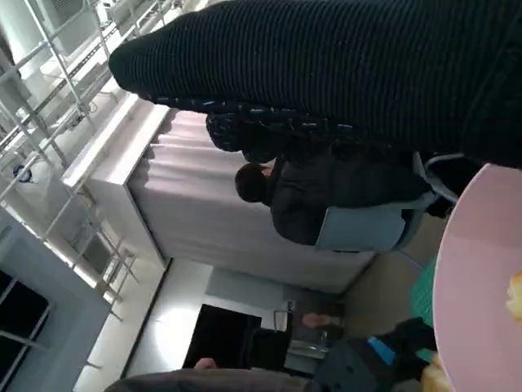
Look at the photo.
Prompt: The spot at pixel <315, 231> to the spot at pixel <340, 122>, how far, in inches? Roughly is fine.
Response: 49 inches.

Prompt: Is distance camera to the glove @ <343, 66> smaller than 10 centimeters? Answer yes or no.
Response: Yes.

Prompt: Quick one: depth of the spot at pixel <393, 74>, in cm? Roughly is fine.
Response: 6 centimeters.

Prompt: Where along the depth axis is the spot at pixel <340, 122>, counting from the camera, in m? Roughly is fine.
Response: 0.06 meters.

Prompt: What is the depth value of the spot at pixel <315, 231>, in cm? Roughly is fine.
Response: 127 centimeters.

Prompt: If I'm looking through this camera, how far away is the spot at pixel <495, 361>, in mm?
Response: 227 millimeters.

